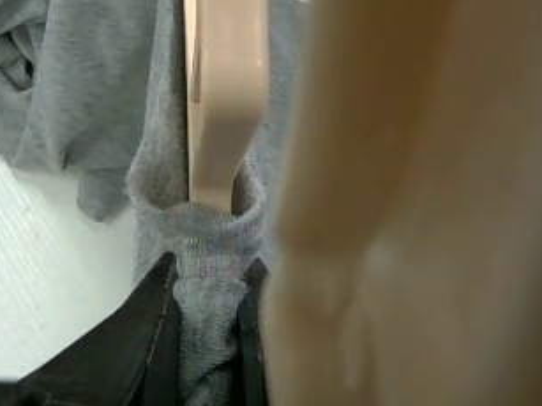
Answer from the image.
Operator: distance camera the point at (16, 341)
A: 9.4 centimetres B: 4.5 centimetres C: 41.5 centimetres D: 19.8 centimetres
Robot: C
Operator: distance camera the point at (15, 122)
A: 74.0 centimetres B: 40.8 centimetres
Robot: B
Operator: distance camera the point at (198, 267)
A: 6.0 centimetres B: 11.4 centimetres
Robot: B
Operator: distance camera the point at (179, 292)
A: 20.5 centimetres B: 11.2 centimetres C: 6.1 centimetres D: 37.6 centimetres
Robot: B
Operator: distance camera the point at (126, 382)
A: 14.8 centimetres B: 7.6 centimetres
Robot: B
